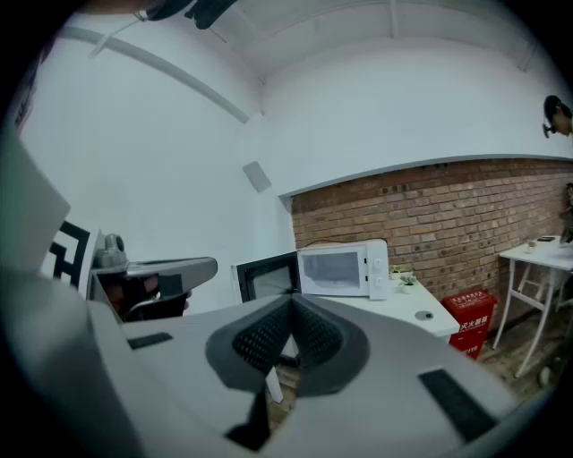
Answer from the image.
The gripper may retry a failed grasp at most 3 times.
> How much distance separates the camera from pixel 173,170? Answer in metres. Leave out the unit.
0.559
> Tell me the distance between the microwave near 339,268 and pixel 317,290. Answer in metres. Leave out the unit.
0.280
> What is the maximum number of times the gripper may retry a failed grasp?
The gripper may retry at most 3 times.
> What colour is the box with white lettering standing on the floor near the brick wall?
The box is red.
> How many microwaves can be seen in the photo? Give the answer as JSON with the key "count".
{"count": 1}
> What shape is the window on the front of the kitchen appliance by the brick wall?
The window is roughly rectangular.
